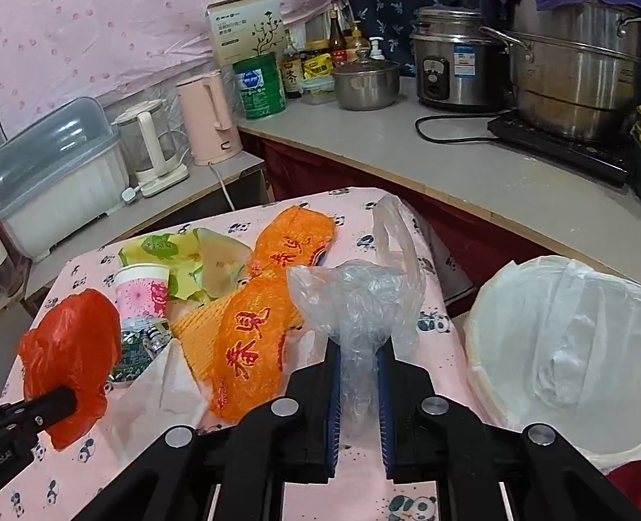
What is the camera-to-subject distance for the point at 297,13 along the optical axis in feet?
3.426

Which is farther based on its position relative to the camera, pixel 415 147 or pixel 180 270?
pixel 415 147

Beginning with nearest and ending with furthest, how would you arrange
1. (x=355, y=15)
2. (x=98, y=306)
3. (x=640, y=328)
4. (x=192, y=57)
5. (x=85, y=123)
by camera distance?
(x=98, y=306) < (x=640, y=328) < (x=85, y=123) < (x=192, y=57) < (x=355, y=15)

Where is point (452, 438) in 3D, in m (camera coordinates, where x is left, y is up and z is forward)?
(-0.028, -0.040, 0.066)

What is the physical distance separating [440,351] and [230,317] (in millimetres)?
199

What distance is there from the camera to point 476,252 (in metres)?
0.593

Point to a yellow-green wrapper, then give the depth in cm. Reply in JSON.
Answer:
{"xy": [179, 254], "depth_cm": 40.8}

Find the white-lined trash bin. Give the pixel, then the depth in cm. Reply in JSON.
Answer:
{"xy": [581, 360], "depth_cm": 34.8}

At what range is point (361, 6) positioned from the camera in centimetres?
105.0

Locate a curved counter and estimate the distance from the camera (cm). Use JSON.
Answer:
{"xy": [470, 171], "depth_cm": 49.8}

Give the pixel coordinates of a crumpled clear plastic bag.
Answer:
(358, 305)

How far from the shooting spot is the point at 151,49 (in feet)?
2.647

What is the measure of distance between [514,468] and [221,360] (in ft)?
0.900

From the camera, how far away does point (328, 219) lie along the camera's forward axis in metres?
0.469

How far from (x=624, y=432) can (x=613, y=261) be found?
0.213m

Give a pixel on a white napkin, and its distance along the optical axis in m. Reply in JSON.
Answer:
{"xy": [151, 383], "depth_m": 0.299}

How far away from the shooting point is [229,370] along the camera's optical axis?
28.3cm

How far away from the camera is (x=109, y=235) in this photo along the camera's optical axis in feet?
2.295

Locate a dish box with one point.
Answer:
(57, 171)

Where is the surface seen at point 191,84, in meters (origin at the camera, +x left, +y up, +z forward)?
(0.340, 0.440, 0.757)

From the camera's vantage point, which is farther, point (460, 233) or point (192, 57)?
point (192, 57)

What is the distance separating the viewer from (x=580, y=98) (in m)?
0.392

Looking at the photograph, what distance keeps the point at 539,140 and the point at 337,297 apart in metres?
0.551
